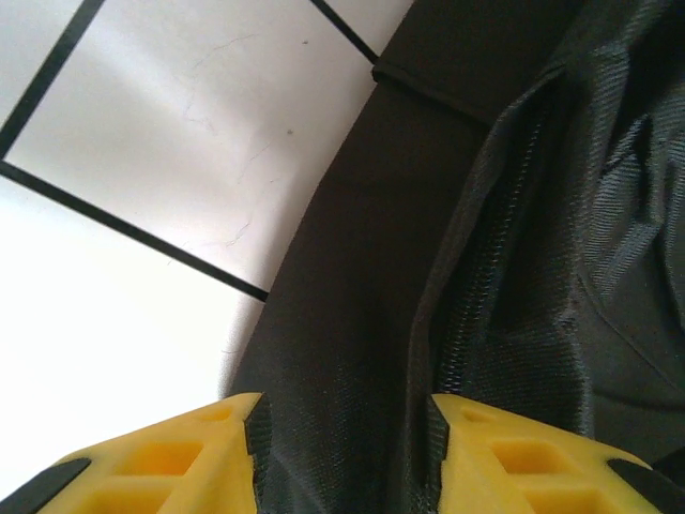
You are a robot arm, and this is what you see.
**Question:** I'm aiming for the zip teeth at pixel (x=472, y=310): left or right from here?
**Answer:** right

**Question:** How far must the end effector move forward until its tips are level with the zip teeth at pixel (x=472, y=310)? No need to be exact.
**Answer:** 1 cm

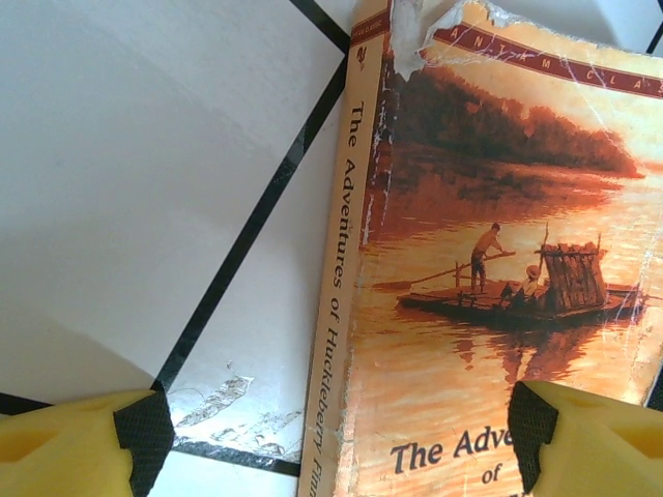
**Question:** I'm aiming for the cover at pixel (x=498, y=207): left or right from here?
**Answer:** right

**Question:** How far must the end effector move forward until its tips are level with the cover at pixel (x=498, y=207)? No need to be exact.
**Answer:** 2 cm

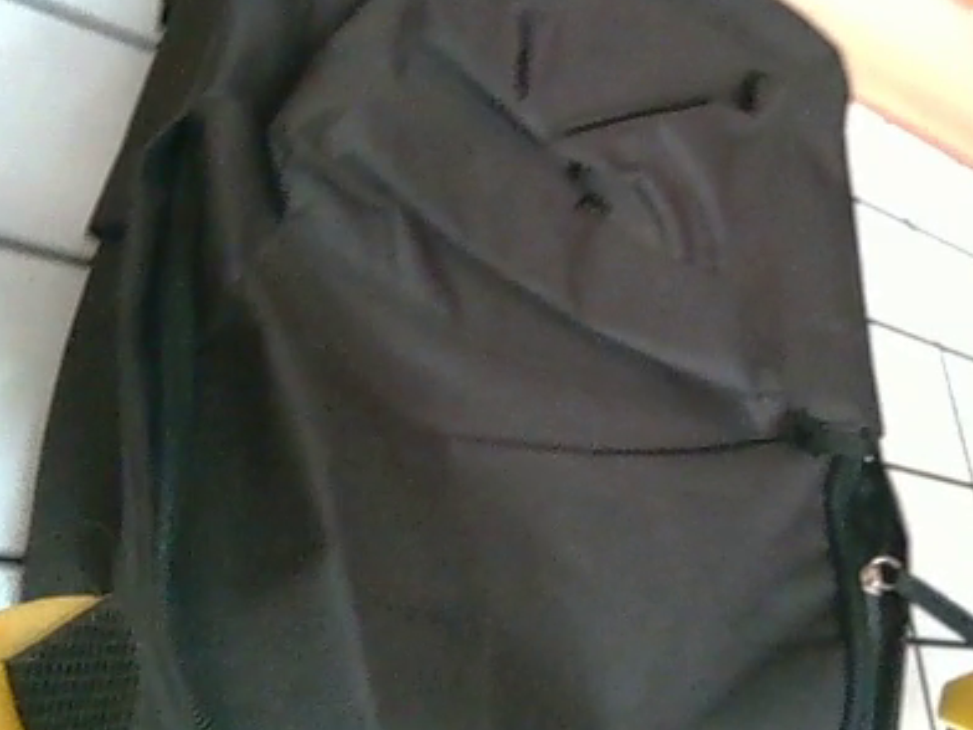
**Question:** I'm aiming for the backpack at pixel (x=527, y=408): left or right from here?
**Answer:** left

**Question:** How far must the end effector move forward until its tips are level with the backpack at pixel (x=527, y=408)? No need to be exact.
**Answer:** 19 cm

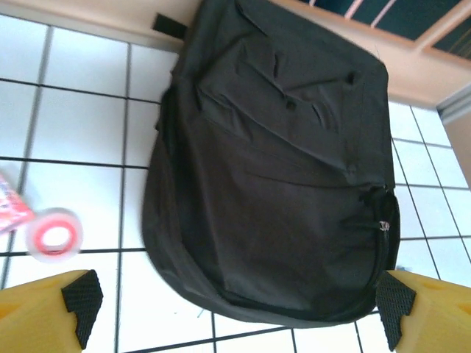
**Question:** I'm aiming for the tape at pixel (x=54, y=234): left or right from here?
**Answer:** left

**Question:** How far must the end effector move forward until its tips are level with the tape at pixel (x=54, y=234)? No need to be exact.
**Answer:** 17 cm

